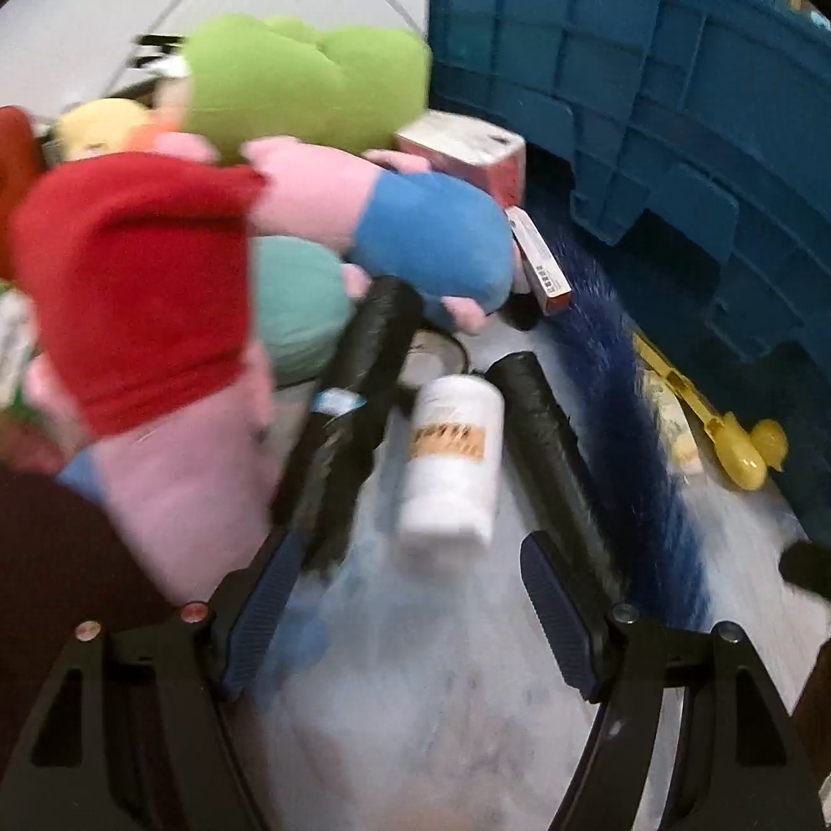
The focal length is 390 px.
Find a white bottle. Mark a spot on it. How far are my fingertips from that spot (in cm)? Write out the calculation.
Where the fingertips would meet: pixel (404, 534), depth ≈ 13.1 cm
White bottle: pixel (453, 461), depth ≈ 16.2 cm
Ahead = object depth - fingertip depth = 16.2 - 13.1 = 3.1 cm
Right of the fingertips ≈ 2.0 cm
Down from the fingertips ≈ -2.3 cm
Straight-line distance = √(ahead² + right² + down²) = √(3.1² + 2.0² + (-2.3)²) = 4.3 cm
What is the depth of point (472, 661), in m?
0.157
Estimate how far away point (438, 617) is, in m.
0.167
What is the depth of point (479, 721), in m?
0.141
